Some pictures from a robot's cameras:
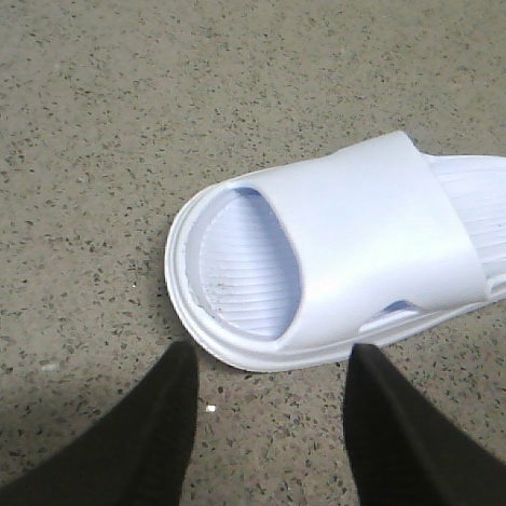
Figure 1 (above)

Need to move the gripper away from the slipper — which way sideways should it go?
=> left
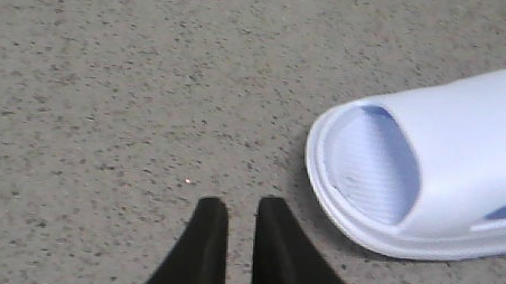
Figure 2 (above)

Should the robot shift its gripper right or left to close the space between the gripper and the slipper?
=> right
